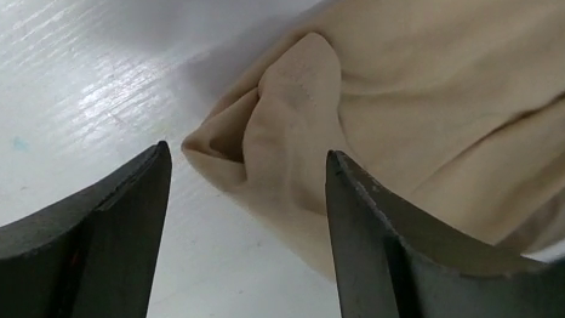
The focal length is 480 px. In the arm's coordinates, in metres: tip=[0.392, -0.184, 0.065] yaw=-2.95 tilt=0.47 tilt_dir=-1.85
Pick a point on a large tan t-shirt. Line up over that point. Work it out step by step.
Large tan t-shirt: at (481, 74)
Going straight down, the gripper lands at: (228, 103)
Gap right in the picture ≈ 0.119 m
Gap up in the picture ≈ -0.003 m
Picture right, in the arm's axes = (cos(yaw), sin(yaw)) = (cos(-2.95), sin(-2.95)) = (-0.982, -0.190)
Picture up, in the arm's axes = (-sin(yaw), cos(yaw)) = (0.190, -0.982)
Move = gap right · picture right + gap up · picture up = 0.119 · (-0.982, -0.190) + (-0.003) · (0.190, -0.982) = (-0.117, -0.020) m
Target = tip + move = (0.392, -0.184) + (-0.117, -0.020) = (0.275, -0.204) m
Length of the move = √((-0.117)² + (-0.020)²) = 0.119 m
Lined up before moving (within 0.02 m)? 0.119 ≥ 0.02, so no
